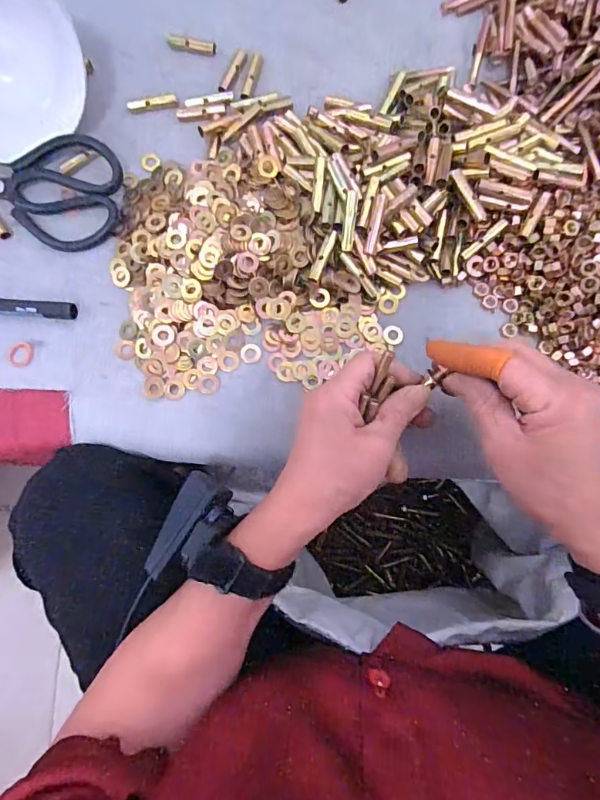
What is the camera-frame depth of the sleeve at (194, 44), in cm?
40.6
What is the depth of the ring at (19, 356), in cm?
36.7
